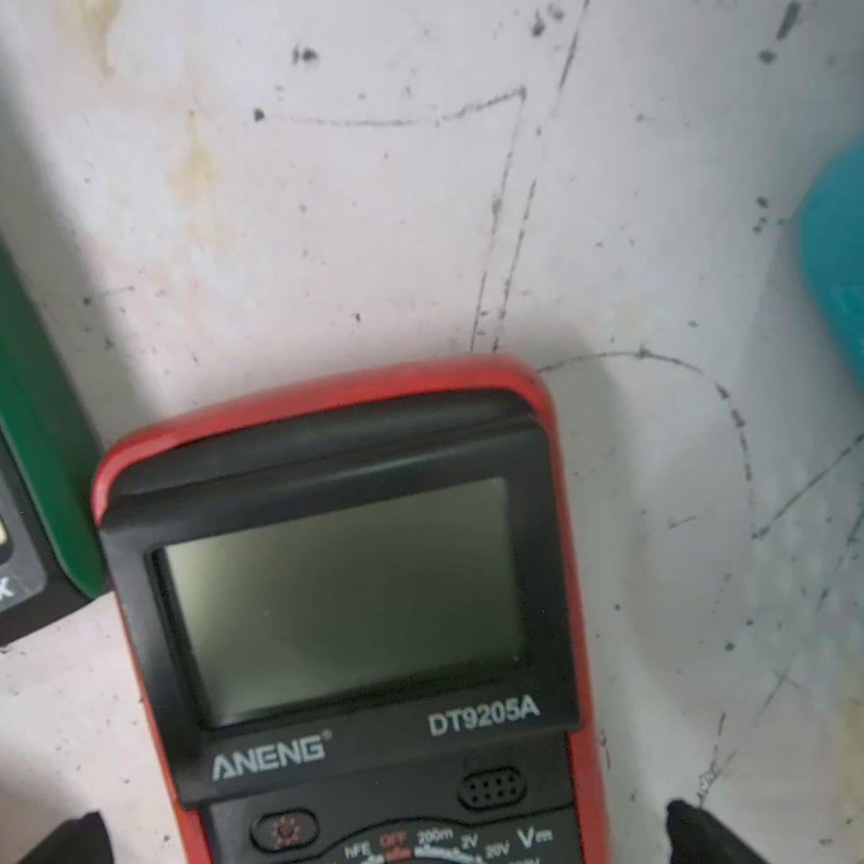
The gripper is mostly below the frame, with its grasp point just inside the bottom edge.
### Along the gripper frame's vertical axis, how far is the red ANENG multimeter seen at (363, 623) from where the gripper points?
up by 2.4cm

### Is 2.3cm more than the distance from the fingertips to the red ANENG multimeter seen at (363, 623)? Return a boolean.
false

